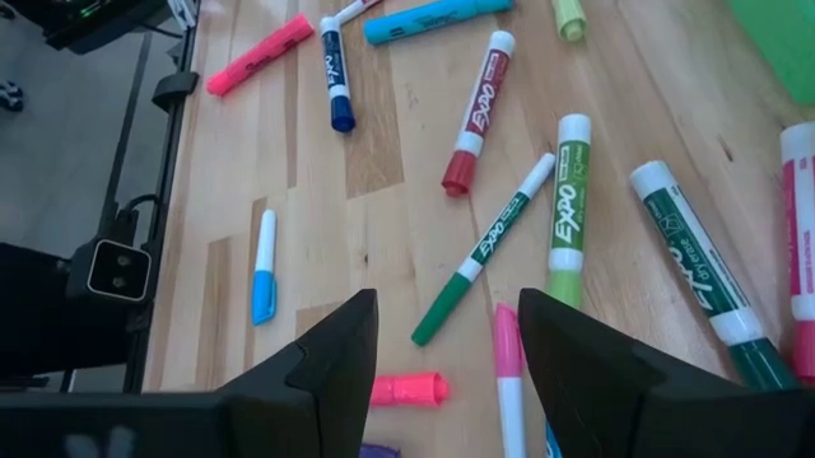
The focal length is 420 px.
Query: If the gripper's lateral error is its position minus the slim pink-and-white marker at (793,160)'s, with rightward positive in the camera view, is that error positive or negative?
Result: Negative
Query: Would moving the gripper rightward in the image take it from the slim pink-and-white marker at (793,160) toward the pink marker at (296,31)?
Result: No
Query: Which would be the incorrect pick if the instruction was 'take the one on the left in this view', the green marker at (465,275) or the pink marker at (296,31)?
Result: The green marker
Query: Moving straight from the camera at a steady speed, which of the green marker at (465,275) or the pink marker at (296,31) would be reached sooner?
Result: The green marker
